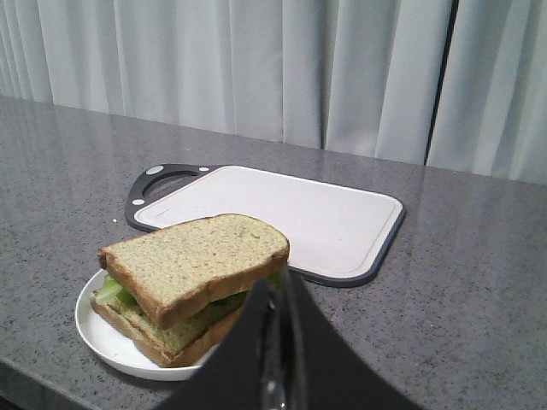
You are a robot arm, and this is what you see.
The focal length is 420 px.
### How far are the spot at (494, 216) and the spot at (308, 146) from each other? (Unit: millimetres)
377 millimeters.

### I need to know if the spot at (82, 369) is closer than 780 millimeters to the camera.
Yep.

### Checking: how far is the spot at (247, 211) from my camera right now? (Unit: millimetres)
554 millimeters.

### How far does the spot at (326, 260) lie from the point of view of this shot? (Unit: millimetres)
448 millimeters.

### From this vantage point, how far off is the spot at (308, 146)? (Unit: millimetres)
846 millimeters.

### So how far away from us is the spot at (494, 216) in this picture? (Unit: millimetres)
573 millimeters.

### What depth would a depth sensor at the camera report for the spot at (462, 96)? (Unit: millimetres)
691 millimeters.

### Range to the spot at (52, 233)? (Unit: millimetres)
501 millimeters.

